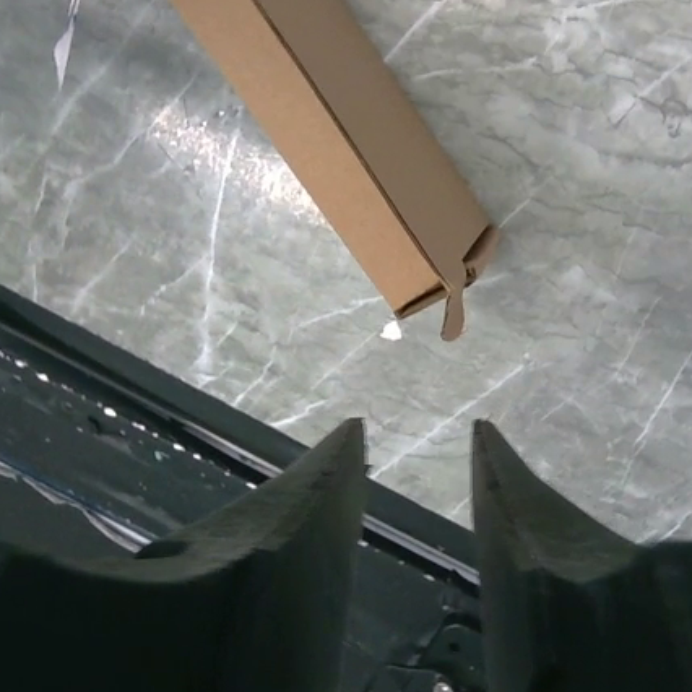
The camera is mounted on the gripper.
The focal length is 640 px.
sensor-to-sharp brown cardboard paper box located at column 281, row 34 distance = 167 mm
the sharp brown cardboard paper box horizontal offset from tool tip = left: 37 mm
